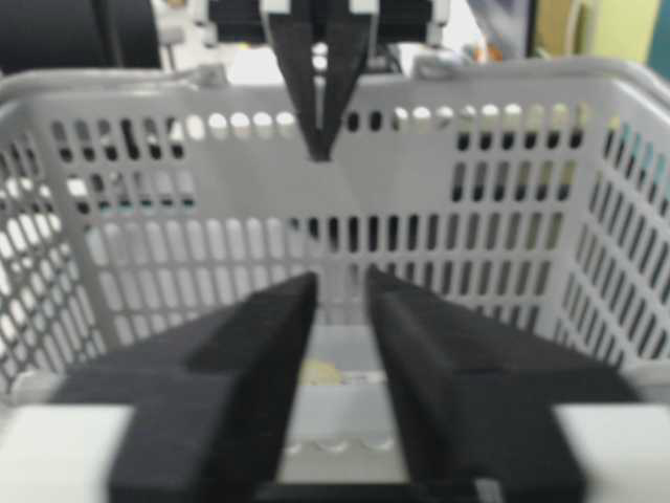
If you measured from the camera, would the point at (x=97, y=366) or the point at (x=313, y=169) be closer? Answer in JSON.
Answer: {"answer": "point at (x=97, y=366)"}
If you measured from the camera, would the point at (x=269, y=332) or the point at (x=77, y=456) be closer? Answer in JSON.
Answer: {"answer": "point at (x=77, y=456)"}
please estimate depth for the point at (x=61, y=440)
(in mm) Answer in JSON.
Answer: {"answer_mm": 76}
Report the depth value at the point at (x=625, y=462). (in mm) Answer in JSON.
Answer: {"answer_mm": 71}
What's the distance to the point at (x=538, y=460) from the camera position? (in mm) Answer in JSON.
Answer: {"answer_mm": 78}
